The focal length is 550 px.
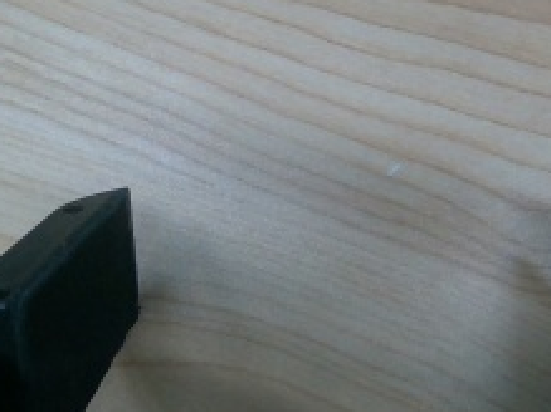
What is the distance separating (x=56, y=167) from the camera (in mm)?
117

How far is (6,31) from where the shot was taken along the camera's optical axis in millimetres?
136

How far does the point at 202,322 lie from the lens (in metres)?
0.100

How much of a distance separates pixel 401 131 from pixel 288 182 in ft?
0.090

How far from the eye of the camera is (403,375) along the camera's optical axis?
0.310ft

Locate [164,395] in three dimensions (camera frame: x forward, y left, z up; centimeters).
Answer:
(9.5, 1.9, -3.3)

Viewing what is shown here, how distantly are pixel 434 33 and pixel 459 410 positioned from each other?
0.282 feet

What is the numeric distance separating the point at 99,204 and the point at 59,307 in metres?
0.020

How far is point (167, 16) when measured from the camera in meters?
0.136

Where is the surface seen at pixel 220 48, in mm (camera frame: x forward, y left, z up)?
(130, 13, 38)

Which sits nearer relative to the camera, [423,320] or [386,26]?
[423,320]

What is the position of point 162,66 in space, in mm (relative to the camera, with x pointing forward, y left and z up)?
(129, 26, 33)

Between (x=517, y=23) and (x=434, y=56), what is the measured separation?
0.024 m

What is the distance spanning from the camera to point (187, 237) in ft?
0.355

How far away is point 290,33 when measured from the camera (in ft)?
0.432

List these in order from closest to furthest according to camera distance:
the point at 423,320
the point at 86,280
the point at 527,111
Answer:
the point at 86,280 → the point at 423,320 → the point at 527,111

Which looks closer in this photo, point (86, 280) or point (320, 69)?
point (86, 280)

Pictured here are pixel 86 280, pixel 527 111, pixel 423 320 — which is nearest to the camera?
pixel 86 280

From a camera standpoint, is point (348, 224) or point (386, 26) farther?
point (386, 26)

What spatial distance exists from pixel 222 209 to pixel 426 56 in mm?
61

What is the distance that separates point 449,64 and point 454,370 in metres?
0.070

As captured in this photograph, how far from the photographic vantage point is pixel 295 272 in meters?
0.104

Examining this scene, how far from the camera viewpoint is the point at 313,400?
93 mm
